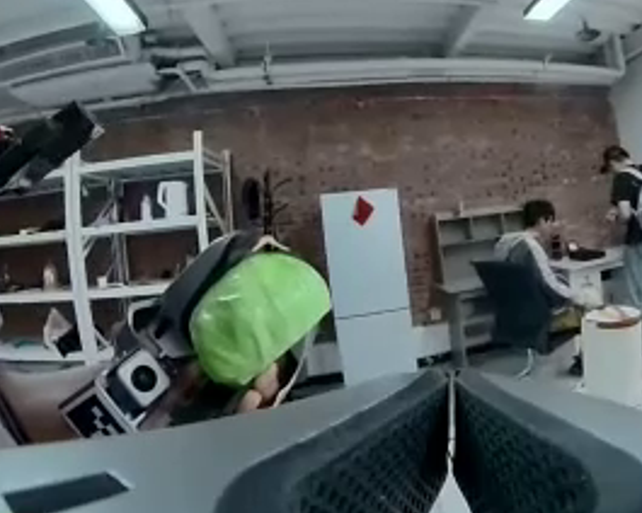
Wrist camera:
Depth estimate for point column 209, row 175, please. 3.06 metres
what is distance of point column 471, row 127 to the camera 2.97 metres
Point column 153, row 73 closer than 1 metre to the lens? no
